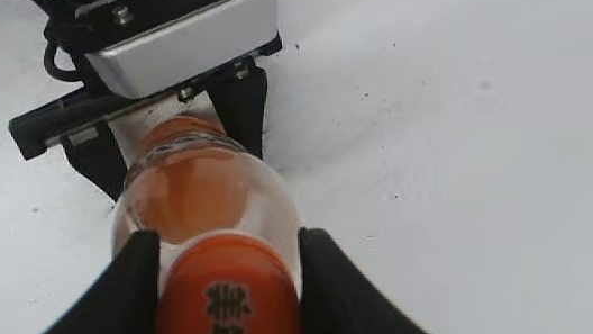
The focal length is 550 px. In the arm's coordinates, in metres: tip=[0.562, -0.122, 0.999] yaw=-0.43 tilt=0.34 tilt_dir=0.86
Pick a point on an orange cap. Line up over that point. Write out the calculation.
Orange cap: pixel (228, 319)
Where the gripper would land: (230, 276)
Error right in the image ~ -0.002 m
Error up in the image ~ -0.002 m
Image right, in the arm's axes = (cos(yaw), sin(yaw)) = (cos(-0.43), sin(-0.43)) = (0.909, -0.417)
Image up, in the arm's axes = (-sin(yaw), cos(yaw)) = (0.417, 0.909)
Move = error right * image right + error up * image up = -0.002 * (0.909, -0.417) + (-0.002) * (0.417, 0.909) = (-0.003, -0.001) m
Goal = tip + move = (0.562, -0.122) + (-0.003, -0.001) = (0.559, -0.123) m
Length of the move = sqrt((-0.003)**2 + (-0.001)**2) = 0.003 m
Already lined up (within 0.02 m)? 0.003 < 0.02, so yes
